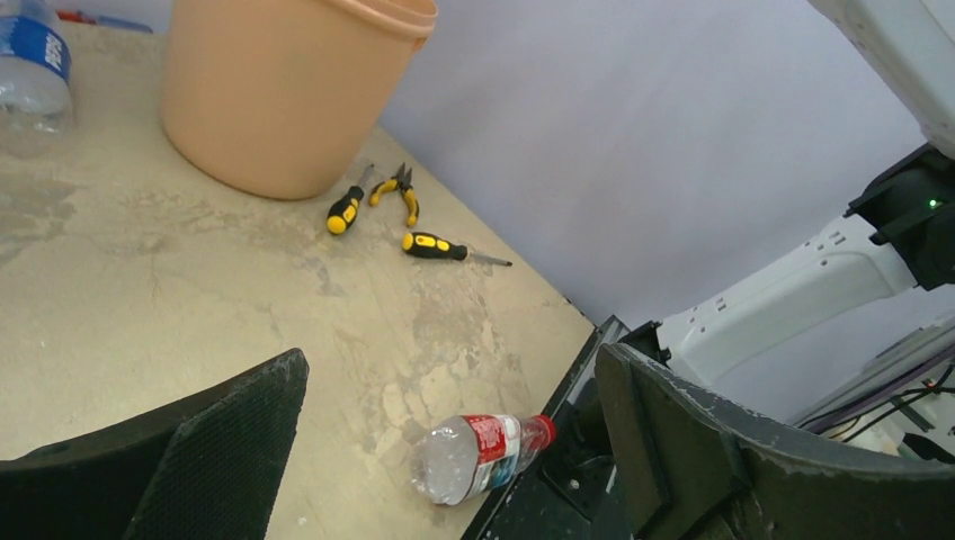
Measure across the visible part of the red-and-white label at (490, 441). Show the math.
Real span ≈ 6.1 cm
Opposite edges: (490, 416), (492, 488)
Apparent span = √((492 - 490)² + (488 - 416)²) = 72 px
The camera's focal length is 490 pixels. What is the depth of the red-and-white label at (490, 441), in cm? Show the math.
Depth = focal length · real span / apparent span = 490 · 6.1 / 72 = 41.5 cm
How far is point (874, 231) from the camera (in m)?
0.368
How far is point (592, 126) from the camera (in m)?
0.731
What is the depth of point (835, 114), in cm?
59.2
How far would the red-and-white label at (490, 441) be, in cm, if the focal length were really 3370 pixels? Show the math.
Depth = focal length · real span / apparent span = 3370 · 6.1 / 72 = 285.5 cm
